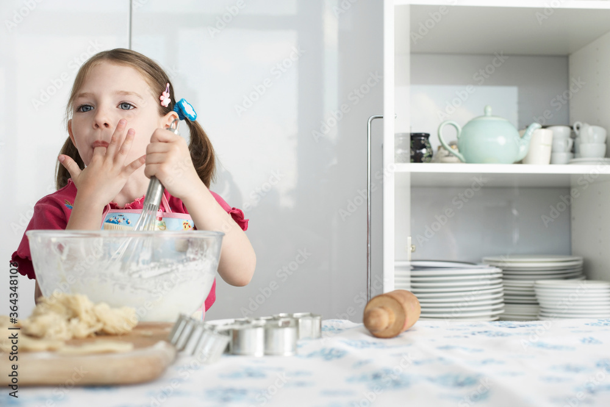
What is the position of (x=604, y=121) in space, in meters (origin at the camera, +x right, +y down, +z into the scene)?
(0.84, -0.23, 1.34)

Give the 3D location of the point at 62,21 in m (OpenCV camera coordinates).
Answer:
(-0.86, -0.64, 1.69)

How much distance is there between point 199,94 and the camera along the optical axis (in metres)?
1.66

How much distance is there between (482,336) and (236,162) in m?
1.27

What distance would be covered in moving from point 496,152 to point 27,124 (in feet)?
5.07

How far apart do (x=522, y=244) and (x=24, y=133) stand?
5.66 ft

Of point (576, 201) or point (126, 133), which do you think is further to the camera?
point (576, 201)

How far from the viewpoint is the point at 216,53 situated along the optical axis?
1663 millimetres

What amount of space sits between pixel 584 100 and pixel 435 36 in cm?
50

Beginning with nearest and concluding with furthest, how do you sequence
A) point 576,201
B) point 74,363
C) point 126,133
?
point 74,363, point 126,133, point 576,201

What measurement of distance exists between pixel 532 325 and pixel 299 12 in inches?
55.5

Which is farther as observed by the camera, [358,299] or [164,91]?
[358,299]

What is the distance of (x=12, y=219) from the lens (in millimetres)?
1658

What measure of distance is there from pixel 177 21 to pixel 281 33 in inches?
14.2

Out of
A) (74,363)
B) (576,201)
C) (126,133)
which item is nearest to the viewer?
(74,363)

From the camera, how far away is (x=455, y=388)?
319 millimetres

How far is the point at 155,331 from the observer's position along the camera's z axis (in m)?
0.41

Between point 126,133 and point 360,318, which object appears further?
point 360,318

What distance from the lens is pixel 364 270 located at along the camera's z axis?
1.64m

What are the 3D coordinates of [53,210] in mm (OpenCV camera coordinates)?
(-527, 15, 1005)

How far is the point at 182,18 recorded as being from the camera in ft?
5.46

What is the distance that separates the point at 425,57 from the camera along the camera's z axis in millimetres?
1536

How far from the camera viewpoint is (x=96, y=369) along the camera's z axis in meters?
0.31
